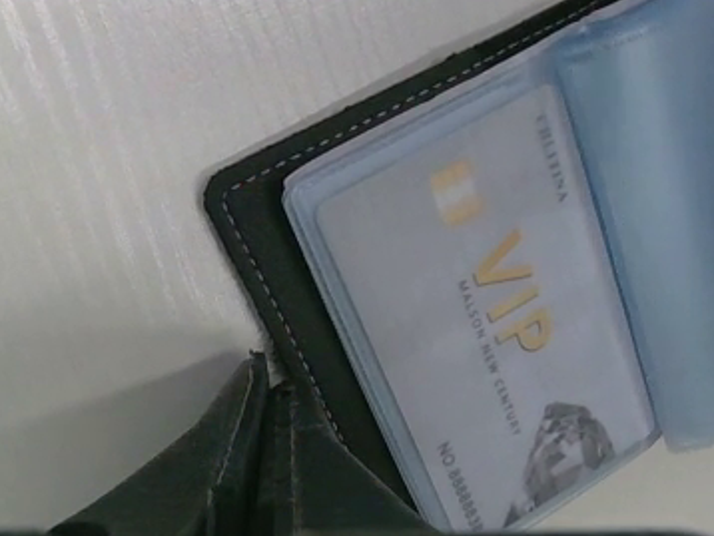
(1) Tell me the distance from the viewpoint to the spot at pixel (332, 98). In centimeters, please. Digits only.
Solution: 14.5
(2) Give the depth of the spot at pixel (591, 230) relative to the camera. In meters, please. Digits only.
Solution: 0.160
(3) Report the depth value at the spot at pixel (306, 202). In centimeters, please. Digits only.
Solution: 13.7
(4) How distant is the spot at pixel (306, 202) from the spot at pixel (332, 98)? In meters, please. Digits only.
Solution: 0.022
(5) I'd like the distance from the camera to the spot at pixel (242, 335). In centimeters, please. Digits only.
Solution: 14.8
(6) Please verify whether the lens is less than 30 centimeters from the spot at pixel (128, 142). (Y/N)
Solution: Y
